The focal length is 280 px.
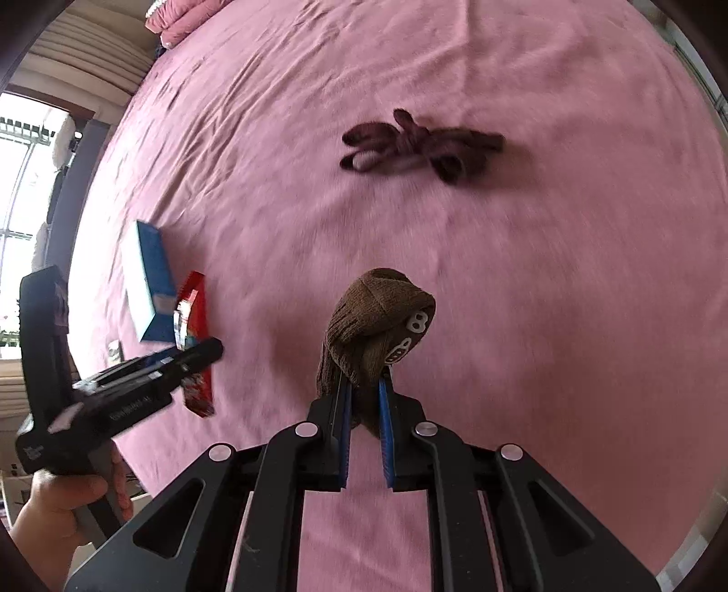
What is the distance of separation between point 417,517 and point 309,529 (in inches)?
4.14

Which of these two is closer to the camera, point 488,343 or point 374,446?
point 488,343

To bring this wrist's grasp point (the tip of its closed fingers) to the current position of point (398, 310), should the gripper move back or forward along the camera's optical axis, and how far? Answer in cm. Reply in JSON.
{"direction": "back", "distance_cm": 1.8}

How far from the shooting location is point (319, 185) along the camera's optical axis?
207 mm

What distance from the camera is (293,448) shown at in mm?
66

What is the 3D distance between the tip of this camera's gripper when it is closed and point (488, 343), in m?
0.078

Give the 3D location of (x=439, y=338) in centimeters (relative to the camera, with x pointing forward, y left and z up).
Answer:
(16.3, -4.6, -1.9)

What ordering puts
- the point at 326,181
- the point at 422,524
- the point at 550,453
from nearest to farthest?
the point at 550,453 < the point at 422,524 < the point at 326,181

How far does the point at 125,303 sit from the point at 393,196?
461mm

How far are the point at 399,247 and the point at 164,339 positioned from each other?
275 mm

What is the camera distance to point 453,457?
0.061m

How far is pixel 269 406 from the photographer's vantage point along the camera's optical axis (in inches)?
8.22

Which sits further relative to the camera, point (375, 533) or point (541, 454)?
point (375, 533)

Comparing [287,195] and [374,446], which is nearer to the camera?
[374,446]

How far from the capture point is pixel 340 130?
0.669 feet

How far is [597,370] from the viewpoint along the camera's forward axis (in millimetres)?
122

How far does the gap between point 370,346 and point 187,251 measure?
273mm

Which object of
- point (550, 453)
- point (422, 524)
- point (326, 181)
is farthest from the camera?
point (326, 181)

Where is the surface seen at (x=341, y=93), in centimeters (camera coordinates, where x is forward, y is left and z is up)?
(20.6, 1.9, 19.9)

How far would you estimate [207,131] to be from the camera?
0.293 meters

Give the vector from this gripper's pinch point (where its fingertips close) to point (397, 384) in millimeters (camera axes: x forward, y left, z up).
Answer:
(42, -21, -13)

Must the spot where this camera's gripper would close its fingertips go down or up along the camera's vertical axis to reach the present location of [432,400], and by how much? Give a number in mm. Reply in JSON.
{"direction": "down", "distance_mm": 22}

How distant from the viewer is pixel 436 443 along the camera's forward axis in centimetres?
6.7

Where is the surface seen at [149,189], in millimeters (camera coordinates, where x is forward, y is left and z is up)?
(353, 375, 205)

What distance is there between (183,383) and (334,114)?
25.3 cm

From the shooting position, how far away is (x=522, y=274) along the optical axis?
14.6cm

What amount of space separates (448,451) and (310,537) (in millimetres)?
223
